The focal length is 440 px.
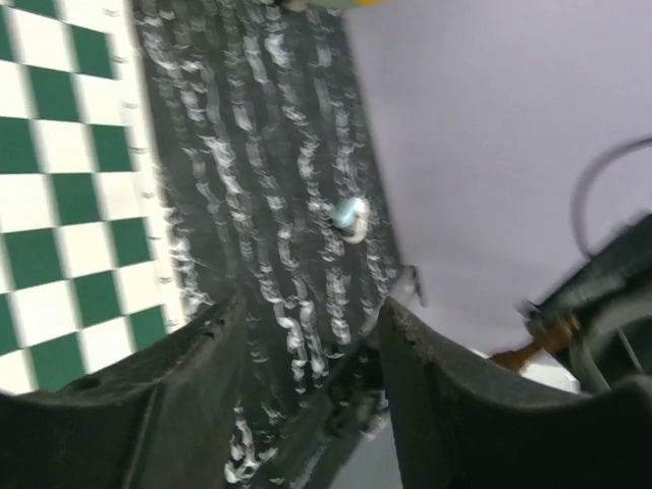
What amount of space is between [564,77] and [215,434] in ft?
2.39

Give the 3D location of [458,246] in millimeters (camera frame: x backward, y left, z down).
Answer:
(-820, -246, 3)

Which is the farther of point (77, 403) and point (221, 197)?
point (221, 197)

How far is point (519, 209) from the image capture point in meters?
0.75

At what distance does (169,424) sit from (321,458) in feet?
1.75

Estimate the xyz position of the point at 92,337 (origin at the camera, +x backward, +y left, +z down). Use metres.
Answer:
(-0.313, 0.169, 0.067)

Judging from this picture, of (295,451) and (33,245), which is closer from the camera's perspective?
(33,245)

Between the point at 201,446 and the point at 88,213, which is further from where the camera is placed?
the point at 88,213

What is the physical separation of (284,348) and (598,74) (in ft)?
1.92

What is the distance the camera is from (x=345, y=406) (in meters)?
0.61

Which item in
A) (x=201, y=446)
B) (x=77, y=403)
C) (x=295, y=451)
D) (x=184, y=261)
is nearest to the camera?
(x=77, y=403)

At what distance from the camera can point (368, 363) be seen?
0.65 m

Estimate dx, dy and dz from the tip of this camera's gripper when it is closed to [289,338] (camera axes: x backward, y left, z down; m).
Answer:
(-0.370, 0.037, 0.092)

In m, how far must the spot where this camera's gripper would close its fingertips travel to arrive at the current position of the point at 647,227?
0.22

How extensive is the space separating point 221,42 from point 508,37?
1.461 ft

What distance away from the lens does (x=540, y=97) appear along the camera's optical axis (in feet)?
2.22

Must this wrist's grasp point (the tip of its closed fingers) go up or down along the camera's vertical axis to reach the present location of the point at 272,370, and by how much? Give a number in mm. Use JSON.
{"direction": "down", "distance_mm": 120}

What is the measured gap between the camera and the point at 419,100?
75.5cm

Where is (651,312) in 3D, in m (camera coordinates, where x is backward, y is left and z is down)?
(-0.222, -0.163, 0.034)

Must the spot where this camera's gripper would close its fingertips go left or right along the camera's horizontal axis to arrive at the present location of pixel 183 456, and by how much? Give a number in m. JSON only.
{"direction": "left", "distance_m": 0.021}

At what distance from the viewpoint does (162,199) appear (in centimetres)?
38.1

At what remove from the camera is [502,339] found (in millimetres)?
856

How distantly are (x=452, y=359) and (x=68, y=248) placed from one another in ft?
0.98

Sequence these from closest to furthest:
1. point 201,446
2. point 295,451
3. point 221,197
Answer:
point 201,446
point 221,197
point 295,451

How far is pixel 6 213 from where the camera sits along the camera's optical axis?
0.896ft

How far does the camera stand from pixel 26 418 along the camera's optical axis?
0.04 meters

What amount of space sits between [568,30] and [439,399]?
725 millimetres
